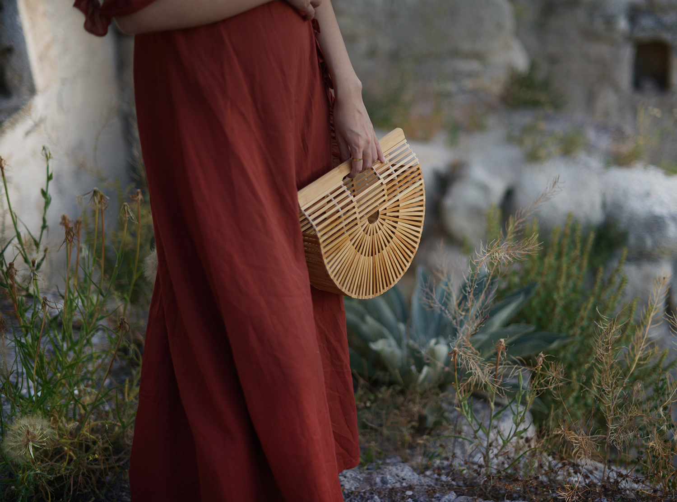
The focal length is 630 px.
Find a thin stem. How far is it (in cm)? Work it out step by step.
Pixel: (136, 248)
Endpoints: (126, 311), (139, 190)
Size in pixels = sqrt((139 - 126)^2 + (311 - 190)^2) = 122 px
Physical size: about 22.5 cm
Distance from the camera = focal length * physical size / size in pixels = 630 * 22.5 / 122 = 116.2 cm
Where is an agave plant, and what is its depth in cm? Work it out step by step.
Pixel: (437, 330)
Endpoints: (351, 340), (567, 338)
Size in pixels = sqrt((567 - 351)^2 + (340 - 338)^2) = 216 px
Physical size: about 56.7 cm
Distance from the camera = focal length * physical size / size in pixels = 630 * 56.7 / 216 = 165.4 cm
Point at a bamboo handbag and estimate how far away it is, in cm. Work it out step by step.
Pixel: (364, 222)
Endpoints: (328, 290), (405, 139)
Size in pixels = sqrt((405 - 328)^2 + (290 - 139)^2) = 169 px
Physical size: about 28.2 cm
Distance from the camera = focal length * physical size / size in pixels = 630 * 28.2 / 169 = 105.1 cm
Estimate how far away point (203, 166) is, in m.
0.924
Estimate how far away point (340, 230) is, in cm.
102.2
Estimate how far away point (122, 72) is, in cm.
256.7
